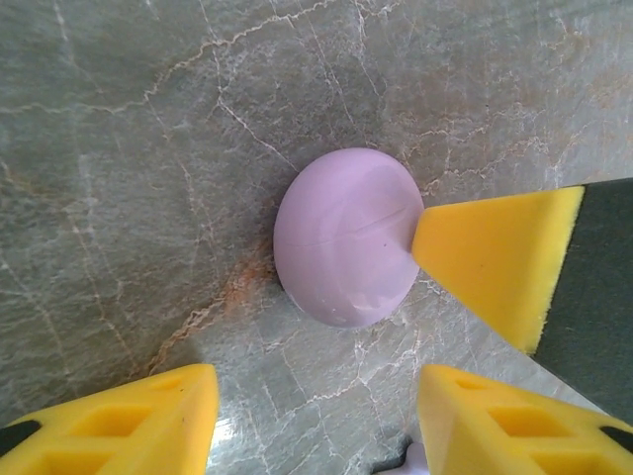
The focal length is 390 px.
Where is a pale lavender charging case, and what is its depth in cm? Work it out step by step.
Location: (350, 210)
Edges: (340, 326), (354, 148)
Span in the image = sqrt((354 - 340)^2 + (326 - 148)^2) = 179 px
True span ≈ 4.7 cm
Depth = focal length * true span / span in the image = 390 * 4.7 / 179 = 10.2 cm
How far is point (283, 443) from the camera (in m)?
0.116
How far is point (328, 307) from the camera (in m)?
0.099
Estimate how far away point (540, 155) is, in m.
0.210
